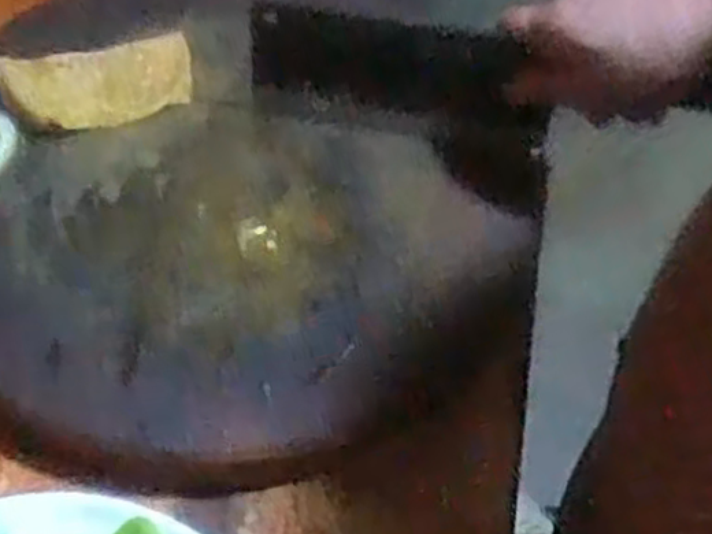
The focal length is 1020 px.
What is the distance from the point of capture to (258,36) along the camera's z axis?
0.586 meters

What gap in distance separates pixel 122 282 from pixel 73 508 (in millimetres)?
126

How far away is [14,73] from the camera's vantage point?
60.9 cm

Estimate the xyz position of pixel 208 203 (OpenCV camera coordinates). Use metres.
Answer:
(-0.086, -0.037, 0.590)

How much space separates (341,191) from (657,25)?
0.652 ft

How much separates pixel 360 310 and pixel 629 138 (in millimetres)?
183

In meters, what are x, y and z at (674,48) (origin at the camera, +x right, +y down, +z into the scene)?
(0.154, -0.106, 0.500)

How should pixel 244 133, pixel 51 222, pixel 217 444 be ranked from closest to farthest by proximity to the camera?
1. pixel 217 444
2. pixel 51 222
3. pixel 244 133

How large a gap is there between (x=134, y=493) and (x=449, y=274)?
0.694 feet

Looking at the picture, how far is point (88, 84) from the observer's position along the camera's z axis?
0.616 m

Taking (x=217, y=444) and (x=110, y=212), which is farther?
(x=110, y=212)

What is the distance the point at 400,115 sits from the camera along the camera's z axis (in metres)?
0.614

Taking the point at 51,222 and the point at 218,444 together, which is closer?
the point at 218,444

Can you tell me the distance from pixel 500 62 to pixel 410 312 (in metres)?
0.148

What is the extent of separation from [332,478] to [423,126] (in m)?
0.216

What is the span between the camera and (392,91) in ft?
1.965

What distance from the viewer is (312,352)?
55.0 centimetres

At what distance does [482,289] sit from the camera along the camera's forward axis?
0.587 metres

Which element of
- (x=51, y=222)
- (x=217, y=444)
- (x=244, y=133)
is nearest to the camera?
(x=217, y=444)

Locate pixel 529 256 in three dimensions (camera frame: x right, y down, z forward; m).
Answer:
(0.100, -0.006, 0.599)

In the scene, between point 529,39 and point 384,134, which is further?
point 384,134

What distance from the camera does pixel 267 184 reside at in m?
0.598

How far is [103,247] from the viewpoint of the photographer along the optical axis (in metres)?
0.571
